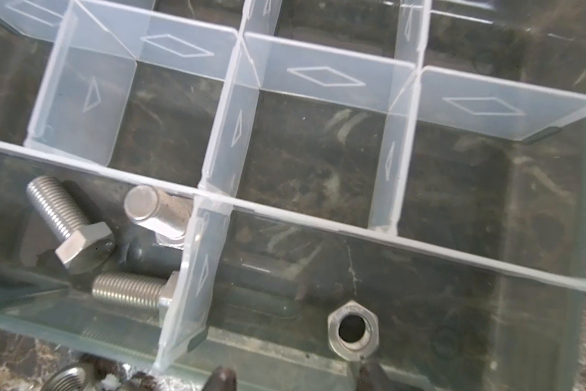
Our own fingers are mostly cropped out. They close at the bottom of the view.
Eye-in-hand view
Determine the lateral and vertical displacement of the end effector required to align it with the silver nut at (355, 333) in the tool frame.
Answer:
3.0 centimeters to the right, then 5.2 centimeters down
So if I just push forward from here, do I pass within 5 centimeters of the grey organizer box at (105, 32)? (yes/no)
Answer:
no
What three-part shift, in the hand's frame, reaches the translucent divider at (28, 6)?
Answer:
12.5 centimeters to the left, then 8.3 centimeters up, then 12.4 centimeters forward
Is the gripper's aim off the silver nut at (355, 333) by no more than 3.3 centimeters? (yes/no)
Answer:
no
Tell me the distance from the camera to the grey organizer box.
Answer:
16.7 centimeters
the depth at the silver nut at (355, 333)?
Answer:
17.3 centimeters
